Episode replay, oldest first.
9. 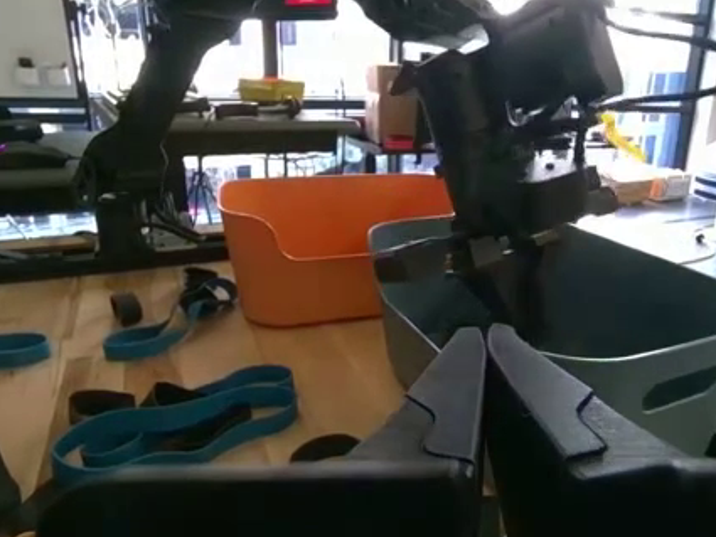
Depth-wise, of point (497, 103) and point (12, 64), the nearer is point (497, 103).
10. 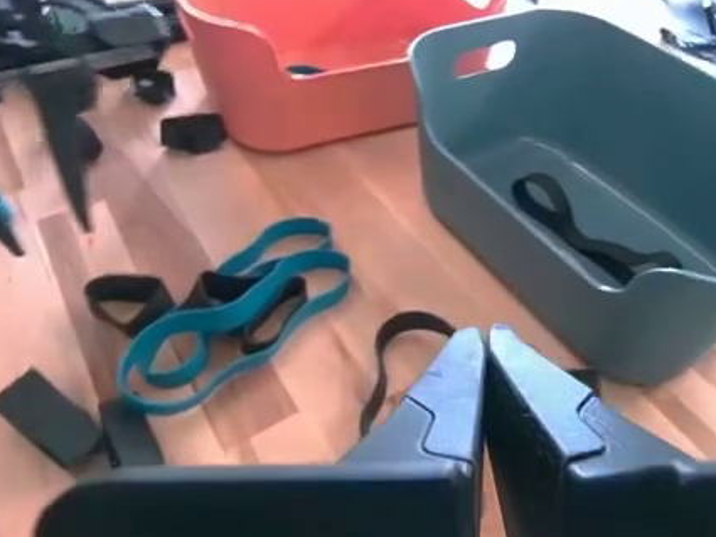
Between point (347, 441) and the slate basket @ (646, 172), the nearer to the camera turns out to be point (347, 441).
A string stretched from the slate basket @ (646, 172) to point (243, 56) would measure 318 mm.
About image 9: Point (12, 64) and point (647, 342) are 2315 mm apart.
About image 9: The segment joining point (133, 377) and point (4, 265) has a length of 311 mm.
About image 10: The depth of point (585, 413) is 66 mm.
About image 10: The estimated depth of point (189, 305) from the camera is 327 mm.
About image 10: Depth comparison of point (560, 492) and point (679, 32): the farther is point (679, 32).
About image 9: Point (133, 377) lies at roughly 473 mm from the camera.
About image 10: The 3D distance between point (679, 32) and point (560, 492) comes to 3385 mm.
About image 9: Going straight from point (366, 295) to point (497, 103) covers 263 mm.
